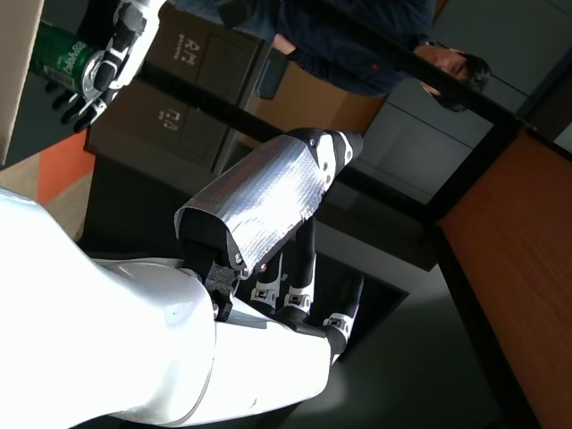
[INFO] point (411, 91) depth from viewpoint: 2.01 meters
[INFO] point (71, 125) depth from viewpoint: 0.61 meters
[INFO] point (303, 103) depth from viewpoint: 2.18 meters
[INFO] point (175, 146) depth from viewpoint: 2.13 meters
